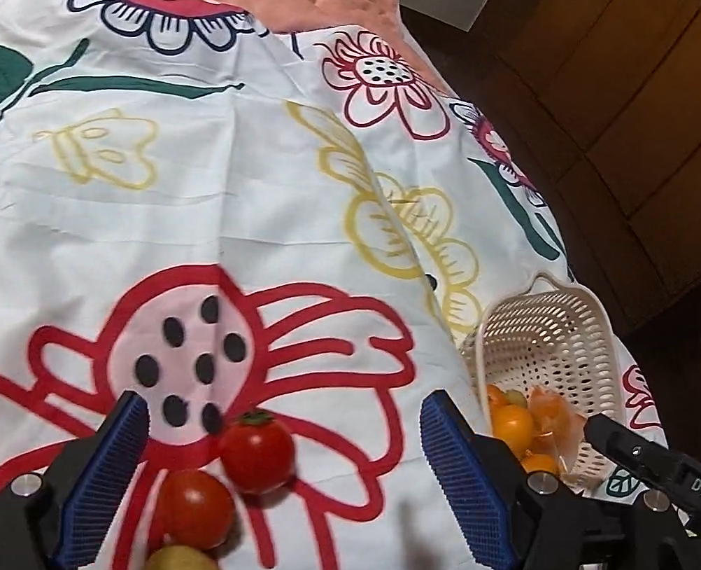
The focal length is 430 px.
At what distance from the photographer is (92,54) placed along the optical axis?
271 millimetres

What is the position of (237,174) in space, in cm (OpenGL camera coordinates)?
(-5.9, 5.9, -21.9)

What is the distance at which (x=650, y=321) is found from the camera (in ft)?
4.807

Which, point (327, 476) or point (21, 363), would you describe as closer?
point (21, 363)

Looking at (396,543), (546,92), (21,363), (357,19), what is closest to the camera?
(21,363)

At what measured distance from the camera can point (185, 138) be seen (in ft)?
0.704

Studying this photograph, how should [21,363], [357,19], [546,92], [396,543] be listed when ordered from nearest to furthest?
[21,363] < [396,543] < [357,19] < [546,92]

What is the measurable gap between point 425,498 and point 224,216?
0.159 m

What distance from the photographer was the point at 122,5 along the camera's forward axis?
29.1 cm

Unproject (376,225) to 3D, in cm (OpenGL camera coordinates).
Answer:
(1.5, 3.3, -24.1)

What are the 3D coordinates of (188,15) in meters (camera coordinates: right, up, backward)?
(-0.143, 0.258, -0.329)

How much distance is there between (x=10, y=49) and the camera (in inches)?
9.71

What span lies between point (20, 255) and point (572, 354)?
0.412m

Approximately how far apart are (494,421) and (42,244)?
280 mm

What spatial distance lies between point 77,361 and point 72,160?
105 mm

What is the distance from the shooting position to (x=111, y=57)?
279 mm

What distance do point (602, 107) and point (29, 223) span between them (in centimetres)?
208.8

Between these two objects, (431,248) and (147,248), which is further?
(431,248)

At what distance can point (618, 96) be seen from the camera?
150.5cm

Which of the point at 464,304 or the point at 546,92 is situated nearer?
the point at 464,304

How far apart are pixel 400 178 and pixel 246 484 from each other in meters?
0.347

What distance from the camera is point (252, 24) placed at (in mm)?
402

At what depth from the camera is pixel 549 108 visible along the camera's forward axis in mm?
1866
